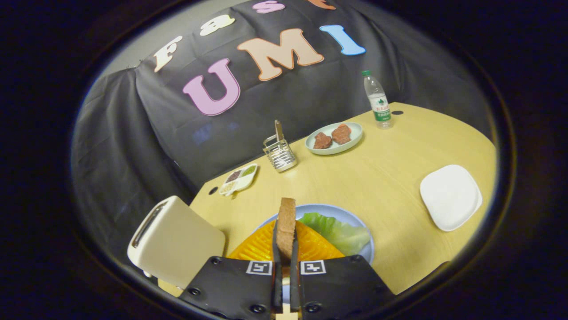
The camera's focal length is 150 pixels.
In camera coordinates, the spot at pixel (189, 172) has a depth of 76.2 cm.
For the spot at pixel (400, 114) versus the spot at pixel (253, 85), the deeper object is the spot at pixel (253, 85).
The segment joining the spot at pixel (329, 99) and the spot at pixel (194, 226) has a length of 80.9 cm.
From the lens, the spot at pixel (329, 99) is about 67.7 cm away.
The distance between the camera and the spot at pixel (194, 226) comes out to 20.4 cm.
The spot at pixel (269, 80) appears at a camera distance of 60.9 cm.
From the viewpoint of this photo, the spot at pixel (240, 106) is 66.6 cm away.
